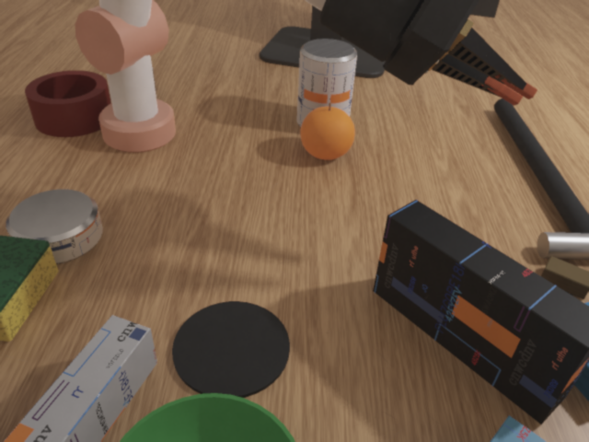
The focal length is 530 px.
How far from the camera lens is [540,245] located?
55.0 cm

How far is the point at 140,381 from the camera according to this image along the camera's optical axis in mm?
410

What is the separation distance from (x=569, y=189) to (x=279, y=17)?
71.3 cm

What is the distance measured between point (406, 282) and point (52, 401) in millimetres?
287

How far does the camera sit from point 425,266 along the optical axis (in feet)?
1.418

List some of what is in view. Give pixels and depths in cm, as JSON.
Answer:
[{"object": "box", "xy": [484, 308], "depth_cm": 40.0}, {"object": "can", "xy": [325, 75], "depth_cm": 66.9}, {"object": "coaster", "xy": [231, 349], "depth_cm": 44.0}]

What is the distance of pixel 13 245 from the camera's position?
1.557 feet

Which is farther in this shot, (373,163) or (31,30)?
(31,30)

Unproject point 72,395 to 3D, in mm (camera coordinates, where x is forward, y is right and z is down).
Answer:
(356, -150, 118)

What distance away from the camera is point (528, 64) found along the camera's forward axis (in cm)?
95.3

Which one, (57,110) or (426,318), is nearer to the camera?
(426,318)

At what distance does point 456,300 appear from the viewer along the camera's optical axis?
0.420 m

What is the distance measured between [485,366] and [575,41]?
889 mm

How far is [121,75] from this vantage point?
2.056 ft

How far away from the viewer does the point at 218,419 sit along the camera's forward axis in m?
0.372

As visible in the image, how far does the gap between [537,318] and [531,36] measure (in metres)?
0.888

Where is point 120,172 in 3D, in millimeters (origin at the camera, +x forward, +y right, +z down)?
(639, -211, -58)

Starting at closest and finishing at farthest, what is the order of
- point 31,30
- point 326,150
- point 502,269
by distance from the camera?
point 502,269 < point 326,150 < point 31,30
